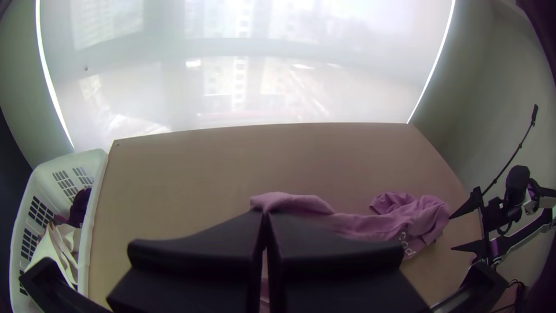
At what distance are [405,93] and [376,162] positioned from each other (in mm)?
700

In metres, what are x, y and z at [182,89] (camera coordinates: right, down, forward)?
(-0.298, -0.258, 0.654)

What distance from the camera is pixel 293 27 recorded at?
579 millimetres

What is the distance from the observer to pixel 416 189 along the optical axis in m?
0.47

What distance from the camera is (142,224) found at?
0.32 m

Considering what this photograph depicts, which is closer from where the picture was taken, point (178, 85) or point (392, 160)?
point (392, 160)

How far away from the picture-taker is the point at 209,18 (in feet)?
1.64

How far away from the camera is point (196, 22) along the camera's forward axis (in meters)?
0.50

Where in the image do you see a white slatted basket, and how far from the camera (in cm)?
[95, 187], 34.1 cm

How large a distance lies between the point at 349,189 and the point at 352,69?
57.3cm

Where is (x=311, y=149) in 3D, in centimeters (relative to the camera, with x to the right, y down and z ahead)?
(13.0, -3.0, 53.2)

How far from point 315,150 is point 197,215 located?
34.1 centimetres

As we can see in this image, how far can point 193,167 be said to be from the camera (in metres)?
0.44

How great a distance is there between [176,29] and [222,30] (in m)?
0.15

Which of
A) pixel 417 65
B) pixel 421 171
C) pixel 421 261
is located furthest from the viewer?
pixel 417 65

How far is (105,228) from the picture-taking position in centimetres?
29.4

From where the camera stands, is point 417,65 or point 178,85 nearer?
point 178,85

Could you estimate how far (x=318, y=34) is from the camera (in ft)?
2.00
